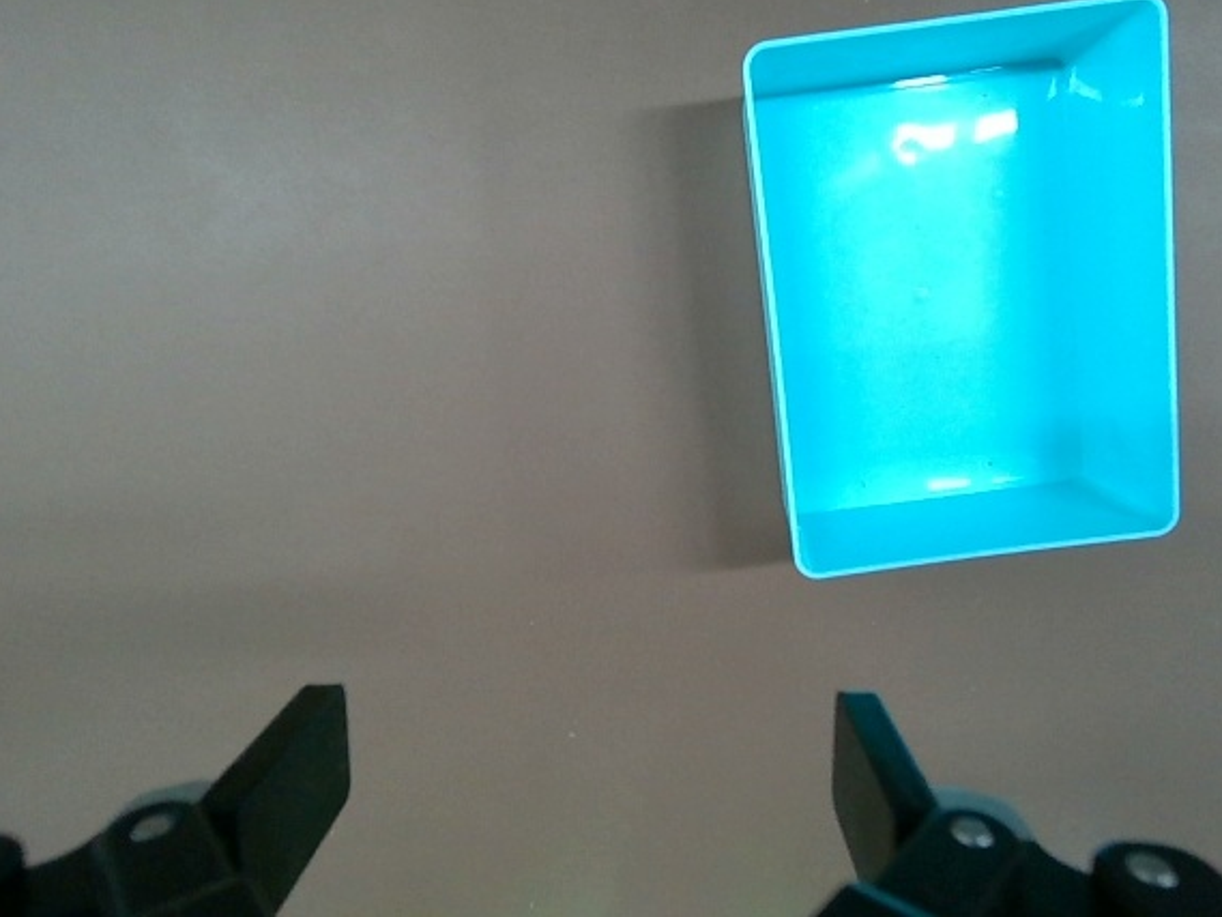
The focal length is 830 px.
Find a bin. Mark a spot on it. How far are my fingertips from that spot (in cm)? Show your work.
Where the fingertips would meet: pixel (599, 707), depth ≈ 16.4 cm
Bin: pixel (961, 284), depth ≈ 58.8 cm
Ahead = object depth − fingertip depth = 58.8 − 16.4 = 42.4 cm
Right of the fingertips ≈ 22.9 cm
Down from the fingertips ≈ -14.5 cm
Distance = √(ahead² + right² + down²) = √(42.4² + 22.9² + (-14.5)²) = 50.3 cm
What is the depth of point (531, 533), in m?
0.617
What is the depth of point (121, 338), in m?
0.594
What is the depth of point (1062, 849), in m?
0.660
